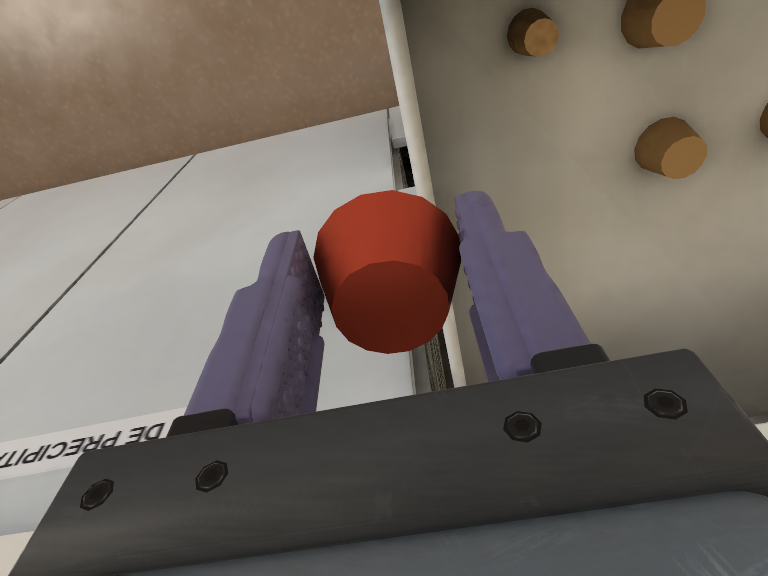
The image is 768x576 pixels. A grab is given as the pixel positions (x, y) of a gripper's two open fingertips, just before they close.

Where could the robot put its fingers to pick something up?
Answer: [[633, 182], [699, 105]]

